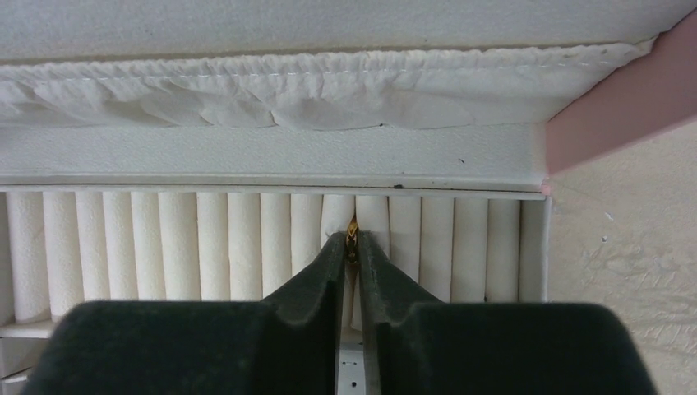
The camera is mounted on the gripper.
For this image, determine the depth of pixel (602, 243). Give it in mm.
Roughly 203 millimeters.
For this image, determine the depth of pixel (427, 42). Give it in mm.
Roughly 78 millimeters.
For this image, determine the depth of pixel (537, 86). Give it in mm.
Roughly 90 millimeters.
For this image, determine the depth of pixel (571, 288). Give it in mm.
Roughly 206 millimeters.
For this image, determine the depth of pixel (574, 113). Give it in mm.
Roughly 106 millimeters.
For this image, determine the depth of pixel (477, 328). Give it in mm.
Roughly 33 millimeters.
